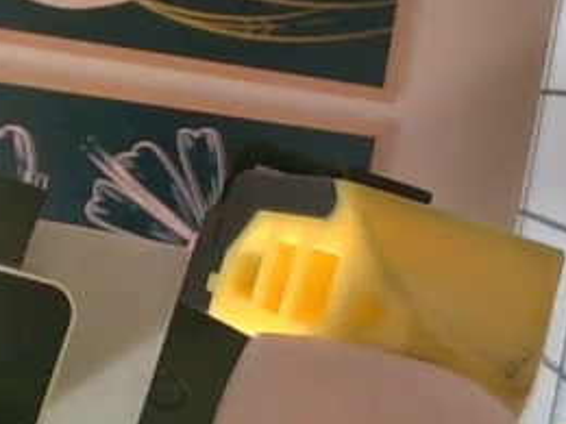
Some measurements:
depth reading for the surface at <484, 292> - 10.7 centimeters
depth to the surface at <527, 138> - 71.0 centimeters
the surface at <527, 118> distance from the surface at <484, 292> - 64.0 centimeters
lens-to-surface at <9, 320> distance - 15.5 centimeters
